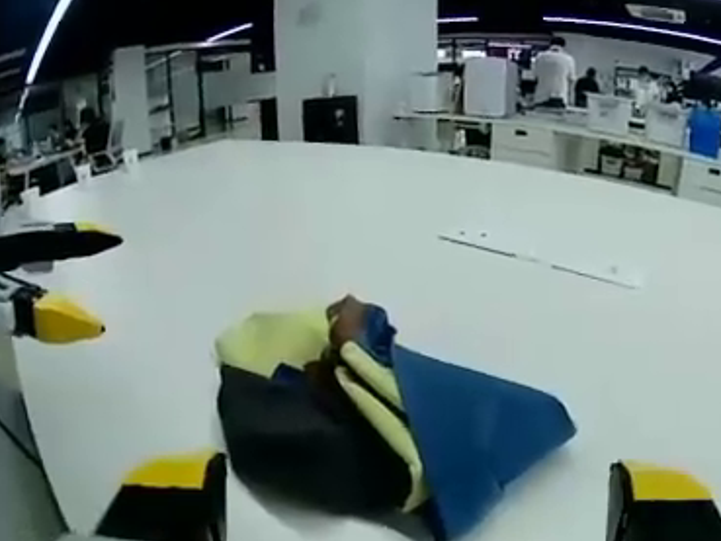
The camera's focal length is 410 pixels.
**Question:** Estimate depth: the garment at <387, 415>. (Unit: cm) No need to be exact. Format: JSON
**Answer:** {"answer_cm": 23}

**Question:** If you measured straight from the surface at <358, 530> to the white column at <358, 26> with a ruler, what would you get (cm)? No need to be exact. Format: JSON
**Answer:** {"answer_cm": 304}

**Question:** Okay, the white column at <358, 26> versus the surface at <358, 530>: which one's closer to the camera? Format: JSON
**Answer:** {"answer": "surface at <358, 530>"}

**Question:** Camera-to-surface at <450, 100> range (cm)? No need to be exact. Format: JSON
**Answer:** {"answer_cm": 253}

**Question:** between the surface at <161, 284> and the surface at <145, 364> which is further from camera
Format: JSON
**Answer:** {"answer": "surface at <161, 284>"}

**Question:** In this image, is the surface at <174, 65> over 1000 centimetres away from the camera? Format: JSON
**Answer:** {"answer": false}

